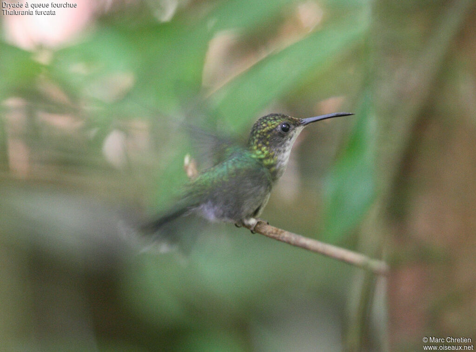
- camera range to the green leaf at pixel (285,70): 30.8 centimeters
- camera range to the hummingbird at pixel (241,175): 26.9 centimeters
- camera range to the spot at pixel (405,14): 37.7 centimeters
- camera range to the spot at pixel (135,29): 39.8 centimeters
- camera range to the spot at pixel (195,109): 27.3 centimeters
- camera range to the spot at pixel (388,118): 36.1 centimeters
